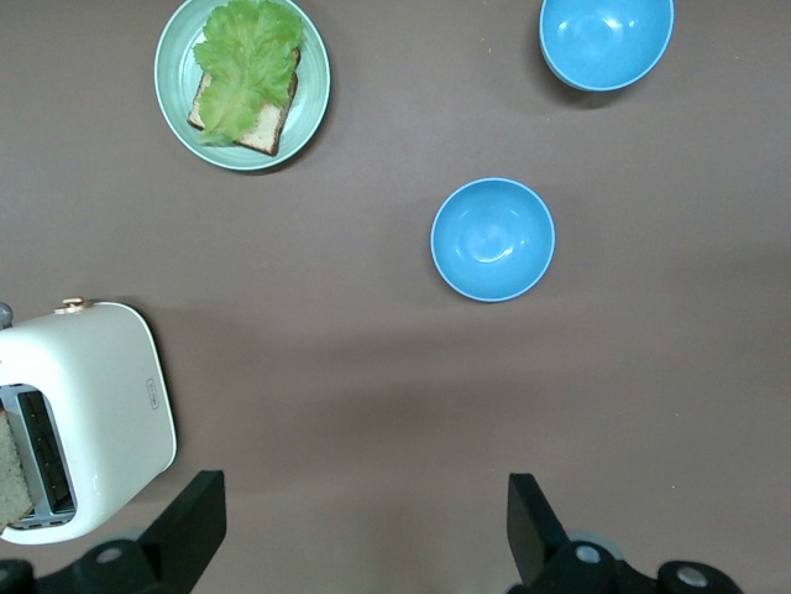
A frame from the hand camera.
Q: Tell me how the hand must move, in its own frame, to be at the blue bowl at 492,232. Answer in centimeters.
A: Using the gripper's own axes, the move from the fingertips to the blue bowl at 492,232 is 11.8 cm right, 10.9 cm up and 40.7 cm forward.
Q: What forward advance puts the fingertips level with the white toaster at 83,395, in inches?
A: Around 11.5 in to go.
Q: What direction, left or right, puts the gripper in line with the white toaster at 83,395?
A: Confirmed: left.
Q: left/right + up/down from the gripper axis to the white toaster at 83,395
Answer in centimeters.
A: It's 29.7 cm left and 5.4 cm down in the gripper's frame.
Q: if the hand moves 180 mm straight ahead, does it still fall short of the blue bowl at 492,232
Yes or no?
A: yes
